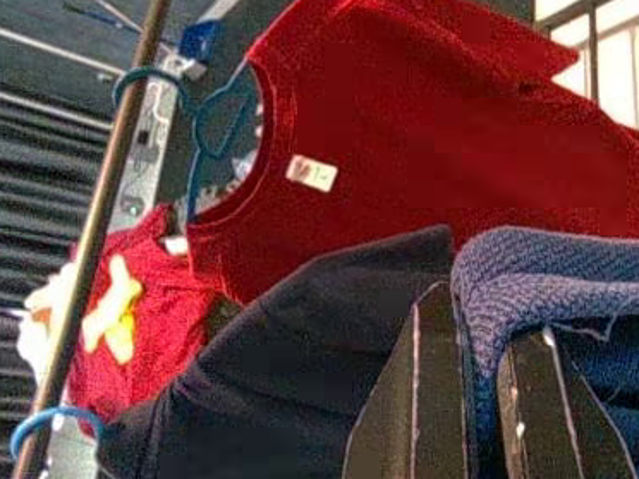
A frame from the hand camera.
From this vantage point, how far off is the point at 560,266? Measure in centimeters.

9.7

How far is the navy cloth at pixel 631,285 from the point at 430,354? Measure in centimeters.

3.2

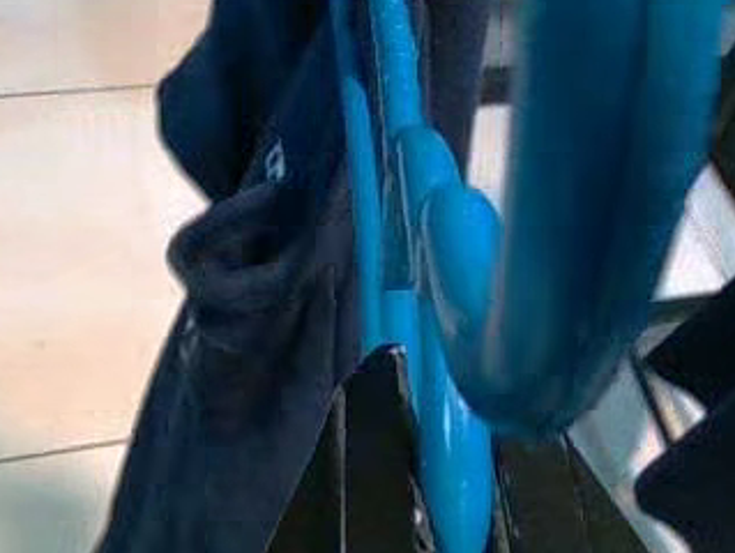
From this vantage point, how far off is the point at 602,102? Measure in centimeters.

4.7

How far is the point at 273,125 from the point at 544,551? Measure in centimeters.

13.8

